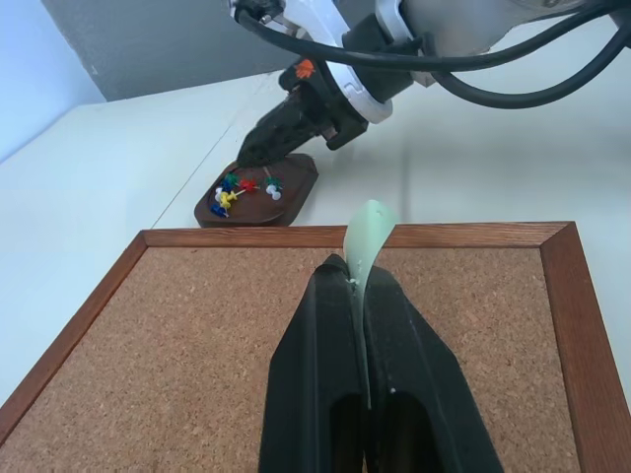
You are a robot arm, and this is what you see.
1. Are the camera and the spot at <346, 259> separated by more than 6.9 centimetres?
Yes.
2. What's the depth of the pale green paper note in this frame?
9.4 centimetres.
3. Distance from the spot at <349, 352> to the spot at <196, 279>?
21.3 centimetres.
